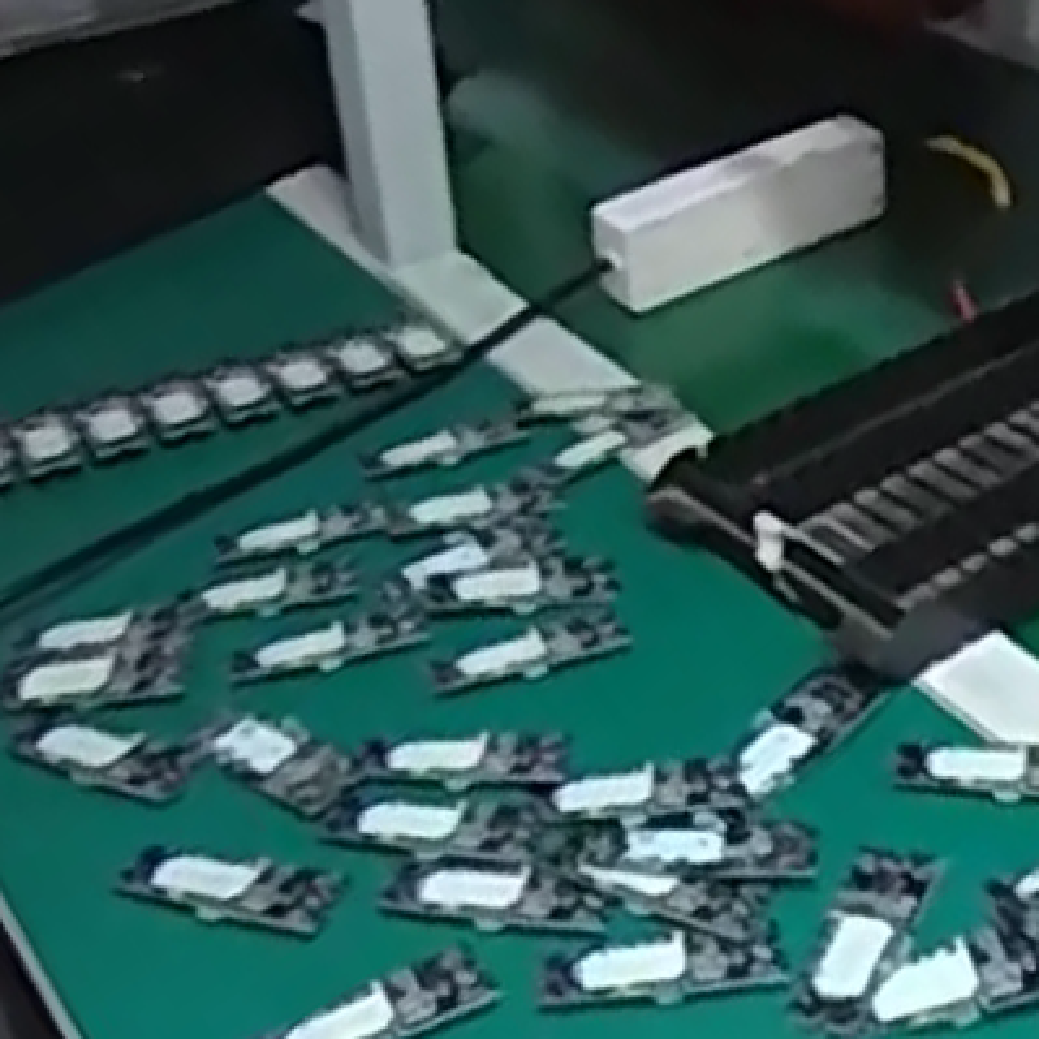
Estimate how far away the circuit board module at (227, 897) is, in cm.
60.8
